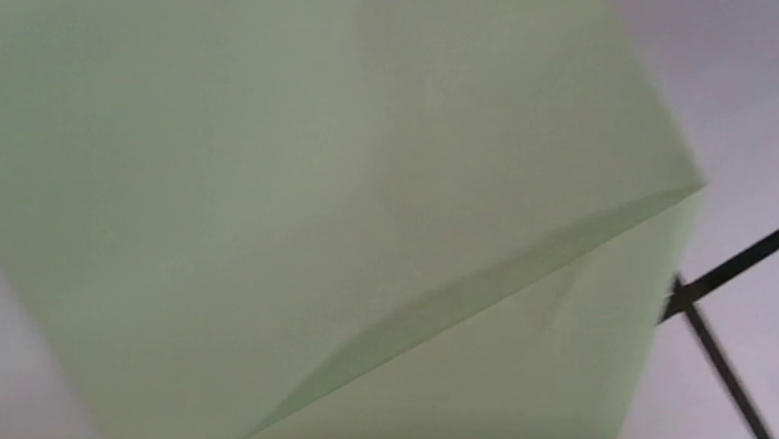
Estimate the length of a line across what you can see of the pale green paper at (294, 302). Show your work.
Physical span ≈ 12.1 cm
Edges: (26, 302), (659, 302)
Apparent span = 659 − 26 = 633 px
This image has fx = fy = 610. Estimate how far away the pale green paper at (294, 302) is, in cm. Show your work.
Distance from the camera = focal length × physical span / apparent span = 610 × 12.1 / 633 = 11.7 cm
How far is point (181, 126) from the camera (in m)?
0.115
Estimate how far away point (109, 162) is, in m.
0.112
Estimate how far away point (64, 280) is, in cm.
10.9
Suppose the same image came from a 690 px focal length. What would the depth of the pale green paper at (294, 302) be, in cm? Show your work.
Distance from the camera = focal length × physical span / apparent span = 690 × 12.1 / 633 = 13.2 cm
